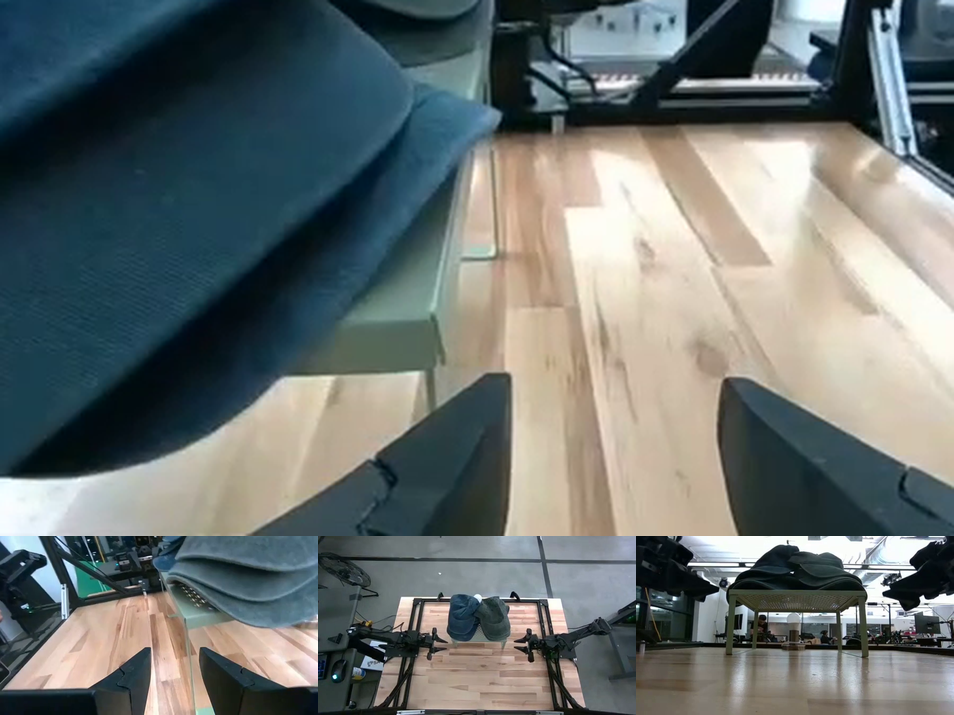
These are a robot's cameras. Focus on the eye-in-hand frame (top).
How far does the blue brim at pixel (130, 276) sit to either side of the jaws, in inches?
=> 3.1 in to the left.
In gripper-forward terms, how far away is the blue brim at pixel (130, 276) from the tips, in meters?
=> Around 0.007 m.
